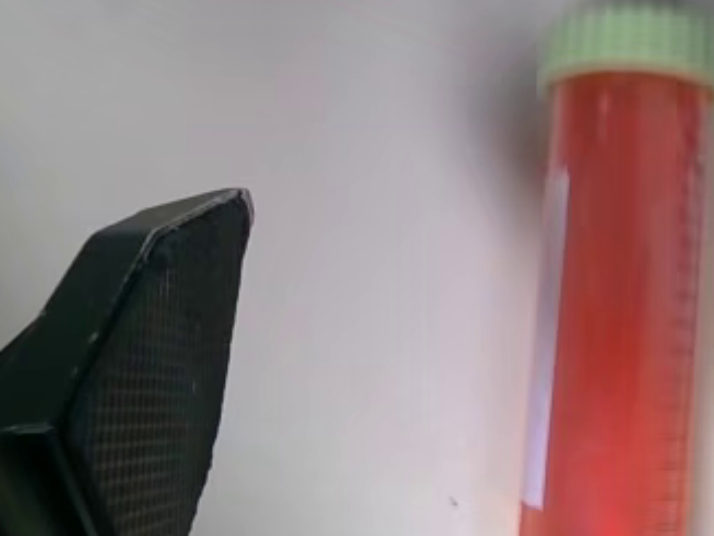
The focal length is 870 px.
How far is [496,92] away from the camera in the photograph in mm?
183

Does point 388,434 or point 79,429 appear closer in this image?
point 79,429

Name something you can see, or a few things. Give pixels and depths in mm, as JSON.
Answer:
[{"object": "red tube", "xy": [620, 300], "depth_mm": 146}]

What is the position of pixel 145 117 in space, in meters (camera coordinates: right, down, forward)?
(-0.049, -0.036, 0.207)

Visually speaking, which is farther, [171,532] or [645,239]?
[645,239]

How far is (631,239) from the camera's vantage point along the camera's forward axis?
0.146 metres

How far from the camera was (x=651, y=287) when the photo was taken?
0.478 feet

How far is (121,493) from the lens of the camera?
0.073m

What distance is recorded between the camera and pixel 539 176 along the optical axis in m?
0.178

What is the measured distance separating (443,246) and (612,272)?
4.5cm

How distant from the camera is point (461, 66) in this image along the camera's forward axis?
185 mm

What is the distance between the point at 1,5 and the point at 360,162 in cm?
10.5

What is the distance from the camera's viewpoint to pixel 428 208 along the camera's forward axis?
18.5 centimetres

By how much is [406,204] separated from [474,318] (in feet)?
0.093

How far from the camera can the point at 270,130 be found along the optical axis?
0.646ft

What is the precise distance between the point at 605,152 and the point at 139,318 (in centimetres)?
9.8

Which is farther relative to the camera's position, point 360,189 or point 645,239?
point 360,189

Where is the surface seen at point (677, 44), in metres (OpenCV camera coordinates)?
(0.056, -0.039, 0.144)
